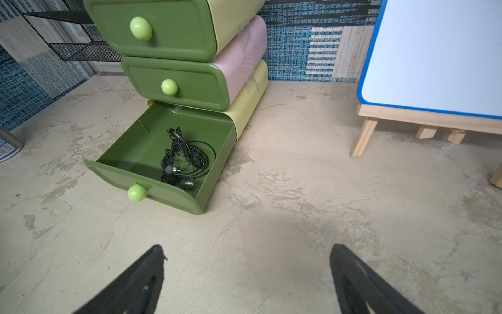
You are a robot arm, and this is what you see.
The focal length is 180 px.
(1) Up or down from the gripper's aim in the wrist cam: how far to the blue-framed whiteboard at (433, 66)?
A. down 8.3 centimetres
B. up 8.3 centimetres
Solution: B.
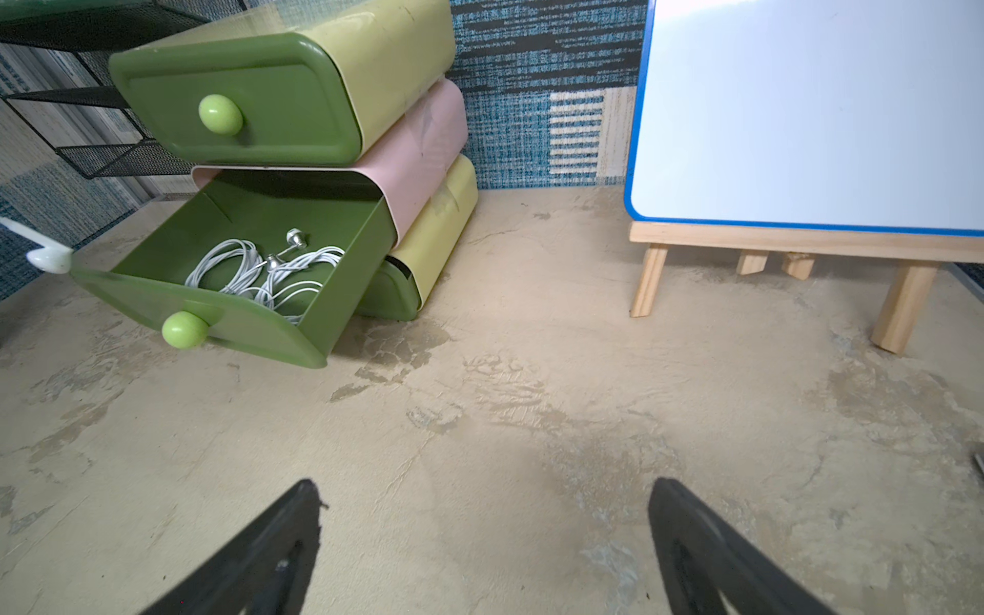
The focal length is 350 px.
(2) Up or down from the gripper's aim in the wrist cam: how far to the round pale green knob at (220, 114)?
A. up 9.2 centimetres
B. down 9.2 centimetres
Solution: A.
